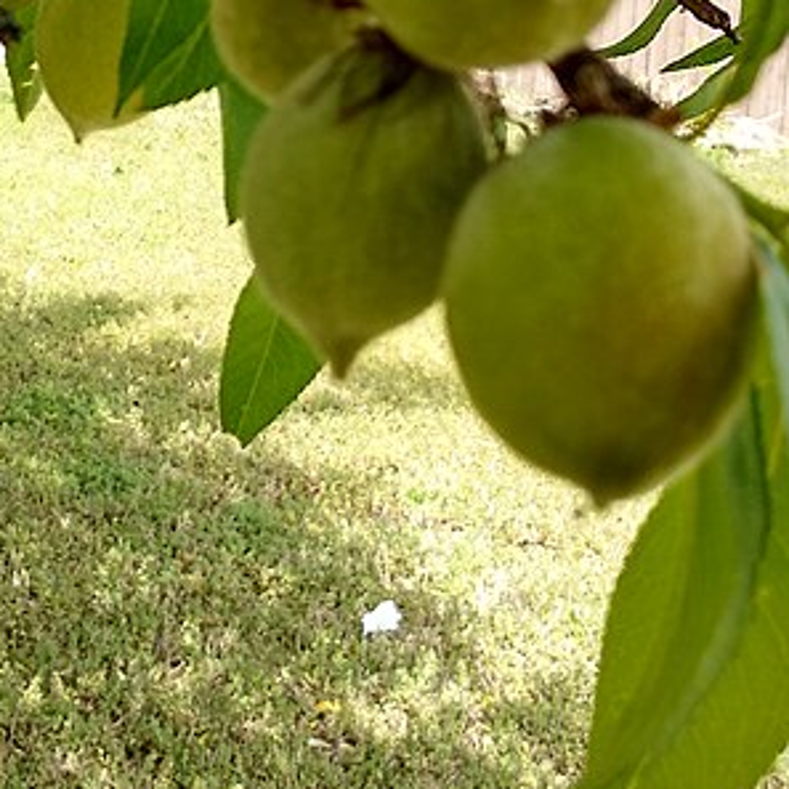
grip width for the unripe green peach seen at (604, 304) = 37 millimetres.
